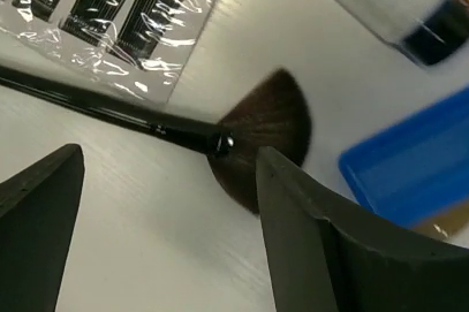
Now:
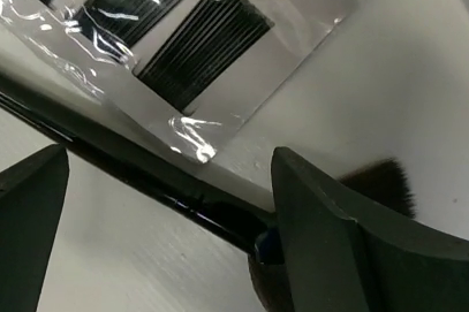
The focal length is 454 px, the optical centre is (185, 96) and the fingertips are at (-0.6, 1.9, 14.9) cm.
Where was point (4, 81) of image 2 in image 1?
[28, 77]
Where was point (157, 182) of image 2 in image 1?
[137, 119]
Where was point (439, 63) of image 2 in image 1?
out of view
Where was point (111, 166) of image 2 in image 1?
[106, 116]
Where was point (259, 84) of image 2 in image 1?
[185, 37]
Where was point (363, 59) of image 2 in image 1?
[241, 6]
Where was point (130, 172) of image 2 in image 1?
[119, 117]
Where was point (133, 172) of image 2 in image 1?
[120, 116]
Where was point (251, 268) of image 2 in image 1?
[210, 164]
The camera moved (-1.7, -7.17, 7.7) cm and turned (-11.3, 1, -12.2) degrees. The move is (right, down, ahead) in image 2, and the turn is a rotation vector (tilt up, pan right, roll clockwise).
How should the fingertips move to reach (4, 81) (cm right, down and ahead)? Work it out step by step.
Same point in image 1: (28, 77)
Lens distortion: small
Corrected for the turn = (28, 77) rotated by (11.3, -1, 12.2) degrees = (31, -50)
Disparity in y = -50 - 81 = -131 px
Pixels from centre = -50 - 96 = -146 px
Depth = (focal length · move down - pixels from centre · move ahead) / disparity = (454 · (-7.17) - (-146) · 7.7) / (-131) = (-3255.18 - (-1124.2)) / (-131) = -2130.98 / (-131) = 16.3 cm
Right of the camera = (x - centre x) · depth / focal length = (4 - 185) · 16.3 / 454 = -6.5 cm
Down from the camera = (y - centre y) · depth / focal length = (81 - 96) · 16.3 / 454 = -0.5 cm
Offset = (right, down, depth) - fingertips = (-6.5, -0.5, 16.3) - (-0.6, 1.9, 14.9) = (-5.9, -2.4, 1.4) cm
Would the fingertips close on that exact spot? no
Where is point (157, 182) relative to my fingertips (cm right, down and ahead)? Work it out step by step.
Same point in image 1: (137, 119)
Lens distortion: small
Corrected for the turn = (137, 119) rotated by (11.3, -1, 12.2) degrees = (134, 18)
Disparity in y = 18 - 182 = -164 px
Pixels from centre = 18 - 96 = -78 px
Depth = (focal length · move down - pixels from centre · move ahead) / disparity = (454 · (-7.17) - (-78) · 7.7) / (-164) = (-3255.18 - (-600.6)) / (-164) = -2654.58 / (-164) = 16.2 cm
Right of the camera = (x - centre x) · depth / focal length = (157 - 185) · 16.2 / 454 = -1.0 cm
Down from the camera = (y - centre y) · depth / focal length = (182 - 96) · 16.2 / 454 = 3.1 cm
Offset = (right, down, depth) - fingertips = (-1.0, 3.1, 16.2) - (-0.6, 1.9, 14.9) = (-0.4, 1.2, 1.3) cm
Would the fingertips close on that exact spot? maybe
